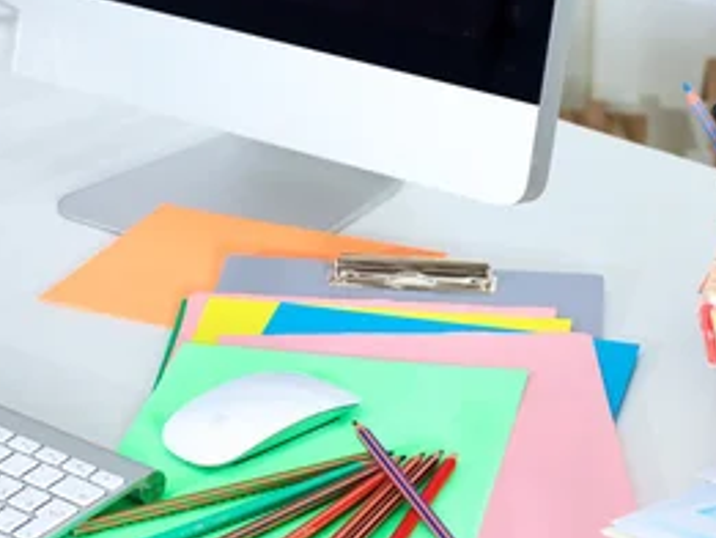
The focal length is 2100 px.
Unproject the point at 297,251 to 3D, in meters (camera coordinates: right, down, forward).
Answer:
(-0.04, -0.01, 1.41)

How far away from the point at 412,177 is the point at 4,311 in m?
0.27

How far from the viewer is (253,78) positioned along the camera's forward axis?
4.45ft

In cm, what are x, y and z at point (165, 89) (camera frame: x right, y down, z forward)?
(-13, -12, 141)

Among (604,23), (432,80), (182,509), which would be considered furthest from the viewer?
(604,23)

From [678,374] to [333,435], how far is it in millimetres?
219

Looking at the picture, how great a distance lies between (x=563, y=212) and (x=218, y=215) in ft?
0.79

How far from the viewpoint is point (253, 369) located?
4.02 ft

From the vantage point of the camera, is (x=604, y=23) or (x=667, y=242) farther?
(x=604, y=23)

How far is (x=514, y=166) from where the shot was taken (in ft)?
4.10

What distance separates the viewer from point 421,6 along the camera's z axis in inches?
50.3

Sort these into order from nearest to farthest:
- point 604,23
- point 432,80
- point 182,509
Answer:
point 182,509
point 432,80
point 604,23

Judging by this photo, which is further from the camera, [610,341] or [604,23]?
[604,23]

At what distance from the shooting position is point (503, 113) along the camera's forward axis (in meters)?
1.25

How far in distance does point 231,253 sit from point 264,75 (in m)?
0.13

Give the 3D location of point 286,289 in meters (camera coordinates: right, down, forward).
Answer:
(-0.04, 0.01, 1.34)

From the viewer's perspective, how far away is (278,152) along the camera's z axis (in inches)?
61.8

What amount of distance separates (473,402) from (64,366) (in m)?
0.25

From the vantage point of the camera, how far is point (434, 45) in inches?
50.0

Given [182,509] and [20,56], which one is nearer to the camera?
[182,509]

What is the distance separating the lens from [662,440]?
3.80ft

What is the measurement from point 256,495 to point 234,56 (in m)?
0.38

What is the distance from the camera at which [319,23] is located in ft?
4.34
